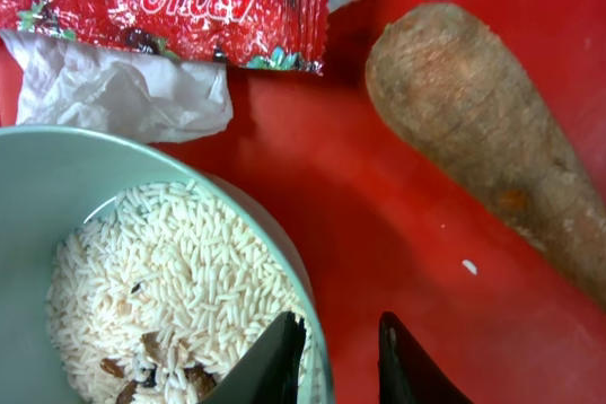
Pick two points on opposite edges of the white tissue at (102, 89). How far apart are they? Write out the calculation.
True size ≈ 6.4 cm
Edge pixels: (24, 78), (232, 109)
Size in the image = √((232 − 24)² + (109 − 78)²) = 210 px
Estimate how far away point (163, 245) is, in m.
0.118
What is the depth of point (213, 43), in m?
0.095
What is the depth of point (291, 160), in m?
0.117
